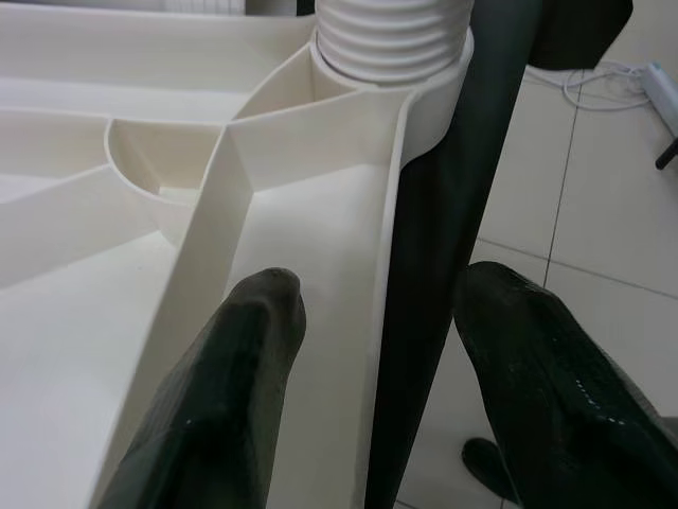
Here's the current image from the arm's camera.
1. what depth is pixel (336, 49) at
Answer in cm.
16.2 centimetres.
2. What's the distance to pixel (255, 40) from the camera position (cm)?
19.4 centimetres.
3. distance from camera to pixel (102, 176) (cm)?
16.5 centimetres.
4. distance camera pixel (390, 442)
Answer in cm.
12.9 centimetres.
5. how far past pixel (268, 466) is pixel (573, 271), depth-wise
Answer in cm.
83.9 centimetres.
6. From the camera, how far is pixel (264, 320) (cm)?
7.4 centimetres.
